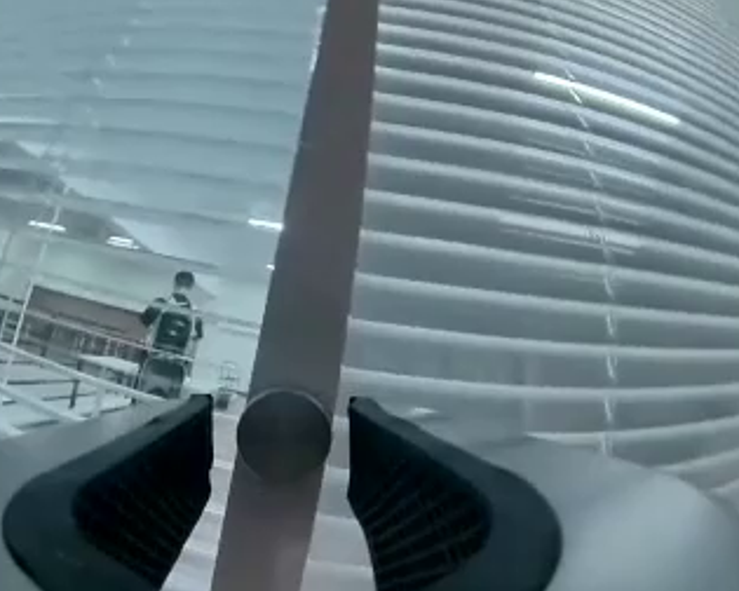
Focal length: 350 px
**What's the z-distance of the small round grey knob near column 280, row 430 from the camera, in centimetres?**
12.5 centimetres

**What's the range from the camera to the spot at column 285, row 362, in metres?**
0.128 metres

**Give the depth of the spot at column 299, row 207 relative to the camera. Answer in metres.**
0.139 metres

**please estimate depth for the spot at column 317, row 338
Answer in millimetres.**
130 millimetres

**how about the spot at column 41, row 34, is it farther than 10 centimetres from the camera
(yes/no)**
Yes

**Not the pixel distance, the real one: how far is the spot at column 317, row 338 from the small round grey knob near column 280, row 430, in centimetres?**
3.6 centimetres

